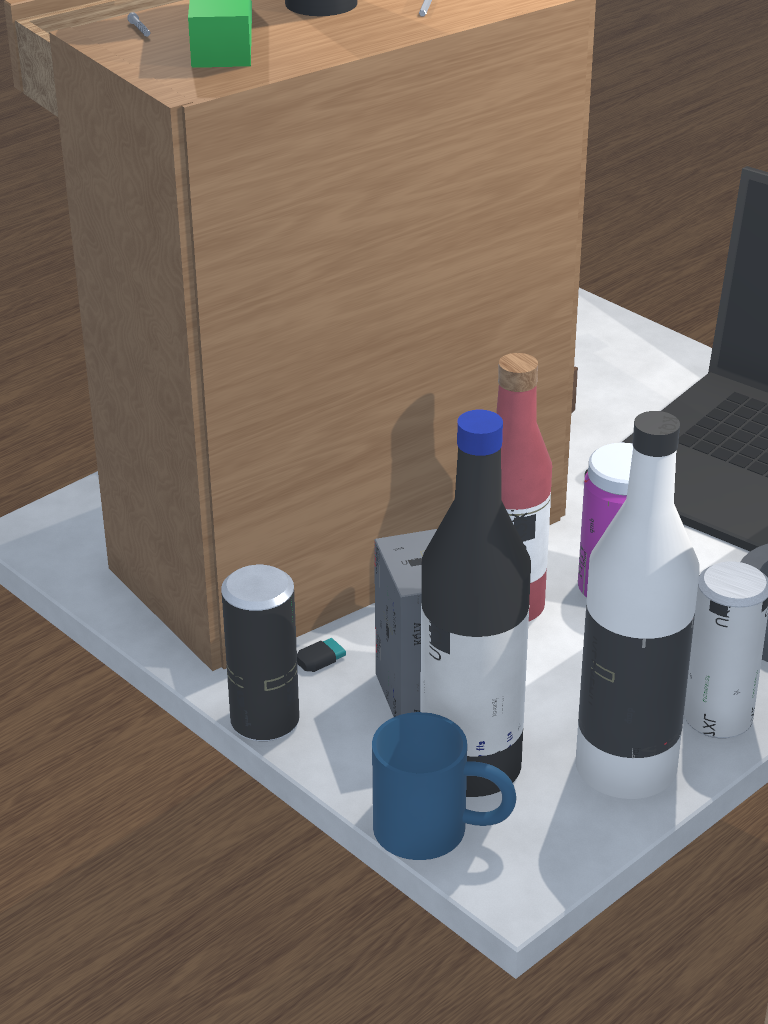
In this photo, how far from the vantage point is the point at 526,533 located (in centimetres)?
150.6

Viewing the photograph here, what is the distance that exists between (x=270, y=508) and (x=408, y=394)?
14.3cm

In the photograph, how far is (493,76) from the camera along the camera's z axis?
1.386 meters

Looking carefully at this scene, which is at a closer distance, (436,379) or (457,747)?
(457,747)

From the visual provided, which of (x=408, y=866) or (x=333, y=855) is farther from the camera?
(x=333, y=855)

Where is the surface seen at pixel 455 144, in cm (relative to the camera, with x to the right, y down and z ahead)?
(5.3, -27.0, 139.5)

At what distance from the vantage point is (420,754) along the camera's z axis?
136.5 cm

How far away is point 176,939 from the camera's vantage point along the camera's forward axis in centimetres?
236.3

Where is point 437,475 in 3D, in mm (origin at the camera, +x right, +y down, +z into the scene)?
(44, -30, 1554)

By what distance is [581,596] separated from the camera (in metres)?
1.587

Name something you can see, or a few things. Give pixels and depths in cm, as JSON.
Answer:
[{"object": "bottle", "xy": [477, 609], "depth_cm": 129.0}, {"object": "plug", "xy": [320, 655], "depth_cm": 150.7}]

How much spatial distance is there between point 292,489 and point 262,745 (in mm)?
197

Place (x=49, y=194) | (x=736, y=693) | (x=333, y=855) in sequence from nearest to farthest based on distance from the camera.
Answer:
1. (x=736, y=693)
2. (x=333, y=855)
3. (x=49, y=194)

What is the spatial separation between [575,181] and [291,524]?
349mm

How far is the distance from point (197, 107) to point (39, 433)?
7.022 ft

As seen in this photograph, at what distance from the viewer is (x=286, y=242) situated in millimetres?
1344

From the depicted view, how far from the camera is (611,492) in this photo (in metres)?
1.506

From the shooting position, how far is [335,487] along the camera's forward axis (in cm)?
149.0
